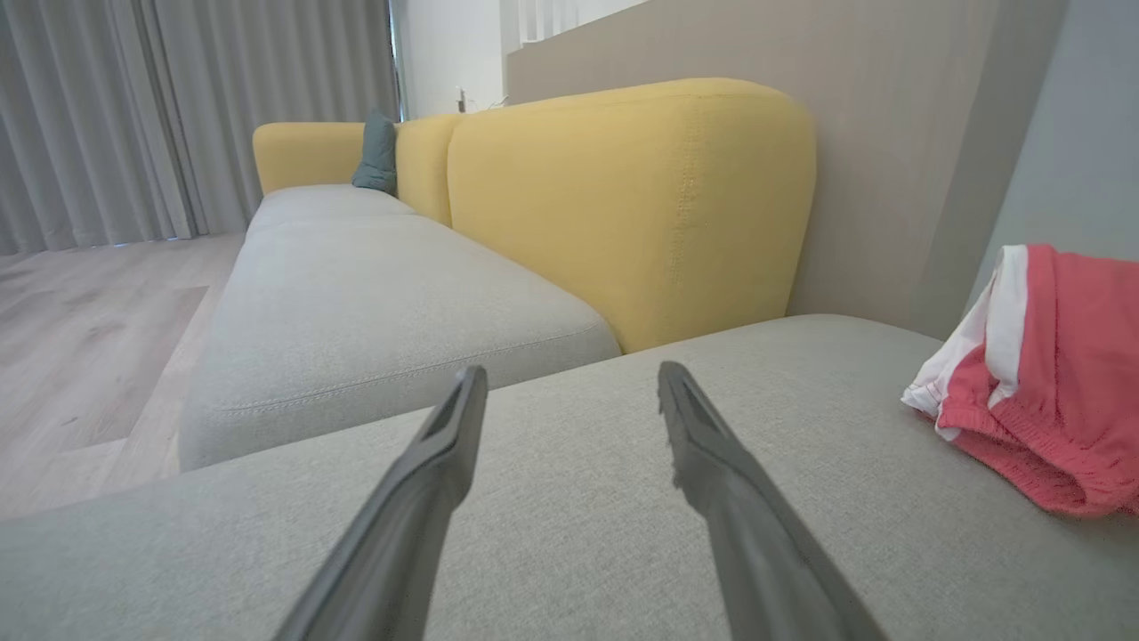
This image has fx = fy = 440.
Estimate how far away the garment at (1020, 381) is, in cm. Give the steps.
Actual size ≈ 16.4 cm
Opposite edges: (1020, 246), (1020, 490)
Size in pixels = 490 − 246 = 244 px
Depth = focal length × actual size ÷ size in pixels = 440 × 16.4 ÷ 244 = 29.6 cm
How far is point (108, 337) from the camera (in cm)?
135.5
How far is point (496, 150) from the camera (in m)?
1.061
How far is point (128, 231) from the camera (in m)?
2.620
